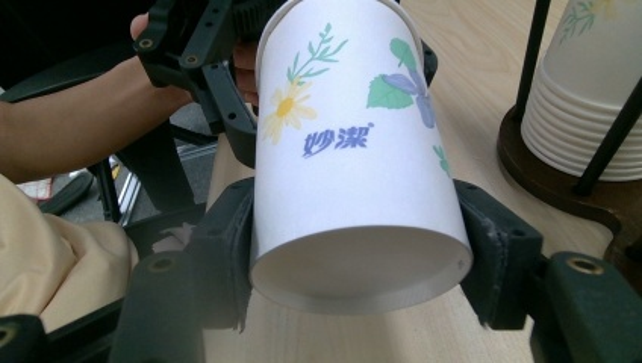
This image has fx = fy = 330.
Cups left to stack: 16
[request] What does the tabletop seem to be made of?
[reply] Light wood or wood-look laminate
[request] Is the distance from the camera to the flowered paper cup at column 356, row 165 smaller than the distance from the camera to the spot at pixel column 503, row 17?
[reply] yes
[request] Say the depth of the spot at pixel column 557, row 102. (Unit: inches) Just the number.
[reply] 6.4
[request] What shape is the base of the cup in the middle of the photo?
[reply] The base of the cup is round.
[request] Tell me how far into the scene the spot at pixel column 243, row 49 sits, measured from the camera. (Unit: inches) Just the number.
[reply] 7.2
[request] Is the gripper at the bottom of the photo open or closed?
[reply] It is closed around a cup, with a jaw on each side of it.
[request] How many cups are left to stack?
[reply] 16 cups
